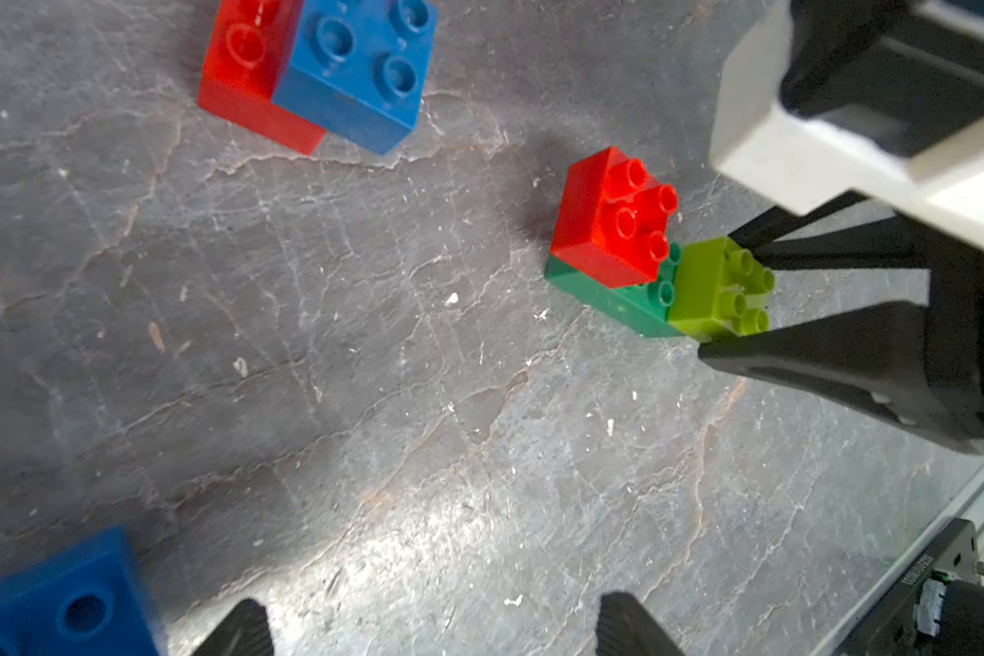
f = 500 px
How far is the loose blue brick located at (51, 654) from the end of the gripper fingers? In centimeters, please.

Around 7.4 cm

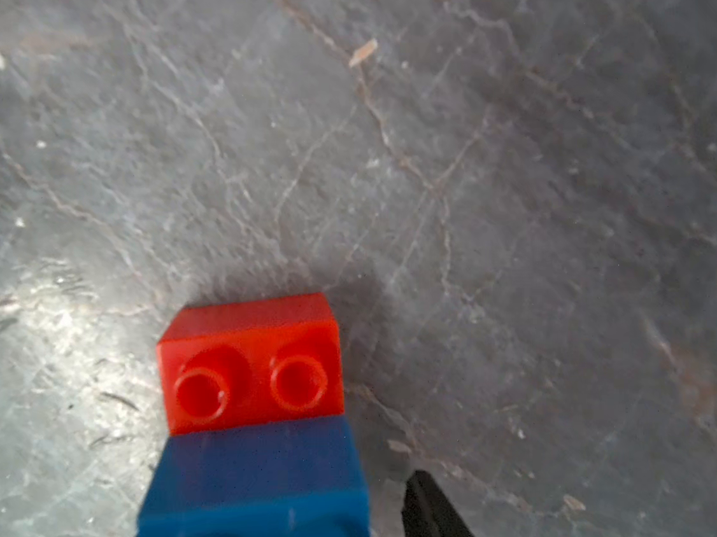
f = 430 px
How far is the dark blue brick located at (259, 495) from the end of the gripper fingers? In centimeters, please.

Around 4.2 cm

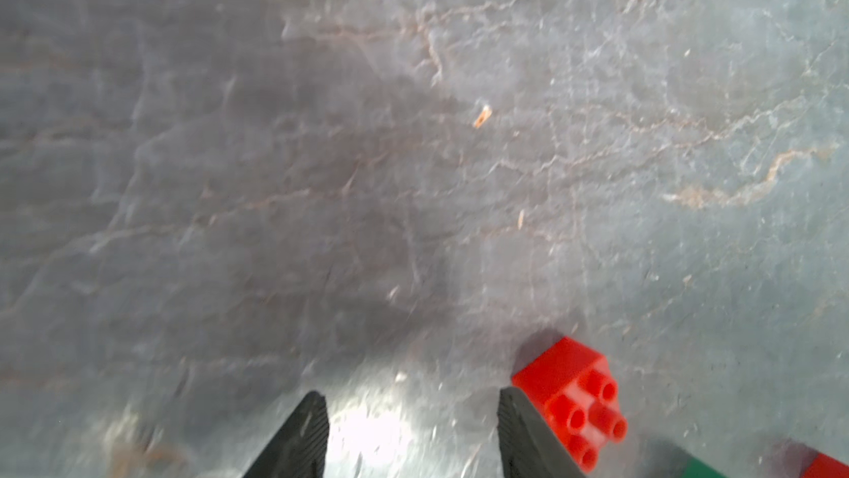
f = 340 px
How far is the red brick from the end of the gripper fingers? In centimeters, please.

Around 6.8 cm

